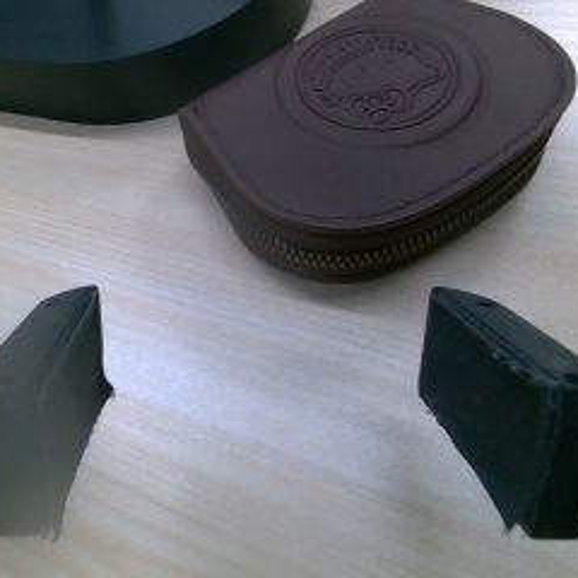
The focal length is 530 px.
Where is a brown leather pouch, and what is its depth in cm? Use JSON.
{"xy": [367, 140], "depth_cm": 14.4}
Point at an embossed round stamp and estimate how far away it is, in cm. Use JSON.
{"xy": [376, 87], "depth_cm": 15.4}
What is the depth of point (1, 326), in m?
0.17
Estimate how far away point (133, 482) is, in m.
0.14
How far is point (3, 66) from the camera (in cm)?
20.3
